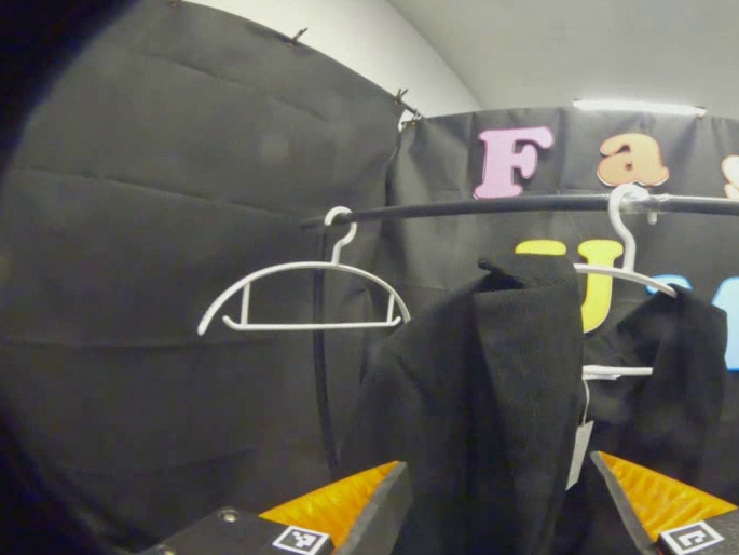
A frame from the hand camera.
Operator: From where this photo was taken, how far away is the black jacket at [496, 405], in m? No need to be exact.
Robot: Roughly 0.20 m from the viewpoint.
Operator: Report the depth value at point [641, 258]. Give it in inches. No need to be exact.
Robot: The camera is 32 in from point [641, 258].
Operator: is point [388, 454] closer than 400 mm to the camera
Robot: yep
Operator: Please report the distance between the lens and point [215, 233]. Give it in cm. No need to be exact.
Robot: Approximately 97 cm.
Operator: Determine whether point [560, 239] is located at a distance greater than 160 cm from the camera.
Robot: nope
